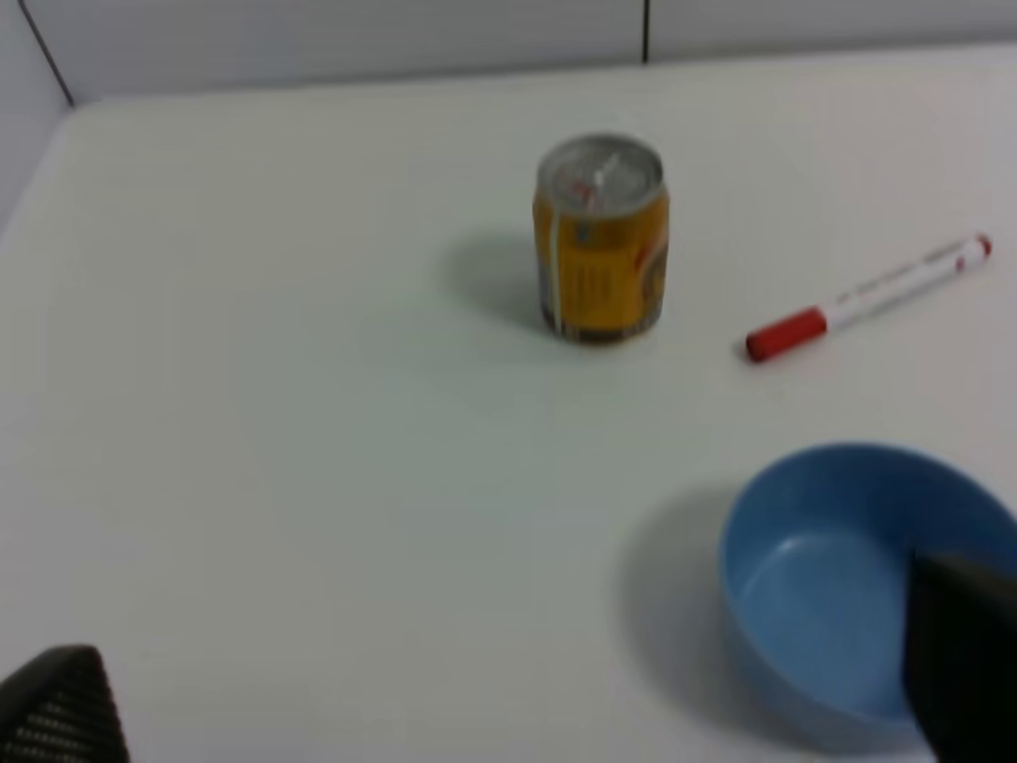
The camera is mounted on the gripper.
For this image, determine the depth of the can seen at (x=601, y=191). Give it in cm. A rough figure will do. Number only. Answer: 46
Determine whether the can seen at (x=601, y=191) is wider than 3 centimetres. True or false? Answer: True
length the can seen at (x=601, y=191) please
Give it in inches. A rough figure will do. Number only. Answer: 4
